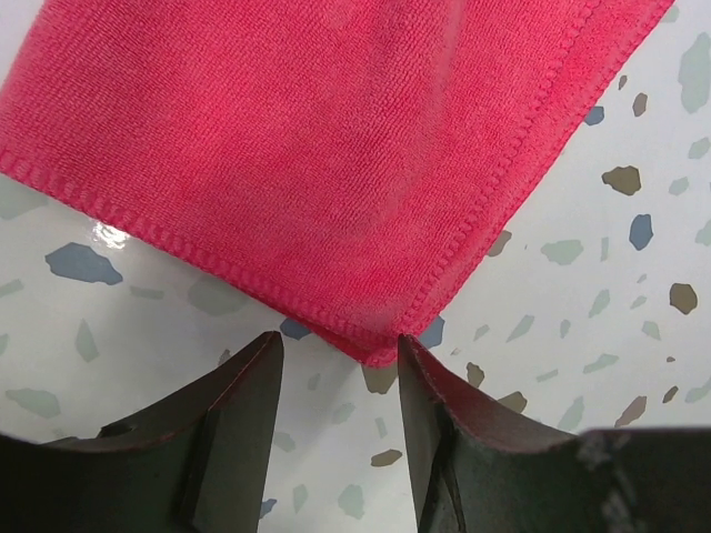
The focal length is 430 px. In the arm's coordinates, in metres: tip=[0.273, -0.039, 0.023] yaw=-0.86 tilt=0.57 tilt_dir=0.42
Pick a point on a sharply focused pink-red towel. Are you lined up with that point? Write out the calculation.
Sharply focused pink-red towel: at (334, 154)
Going straight down, the gripper lands at: (335, 332)
Offset right in the picture ≈ 0.000 m
Offset up in the picture ≈ 0.062 m
Picture right, in the arm's axes = (cos(yaw), sin(yaw)) = (cos(-0.86), sin(-0.86)) = (0.652, -0.758)
Picture up, in the arm's axes = (-sin(yaw), cos(yaw)) = (0.758, 0.652)
Move = offset right × picture right + offset up × picture up = 0.000 × (0.652, -0.758) + 0.062 × (0.758, 0.652) = (0.047, 0.040) m
New position = tip + move = (0.273, -0.039) + (0.047, 0.040) = (0.320, 0.001) m
Length of the move = √(0.047² + 0.040²) = 0.062 m
Lined up (within 0.02 m)? 0.062 ≥ 0.02, so no
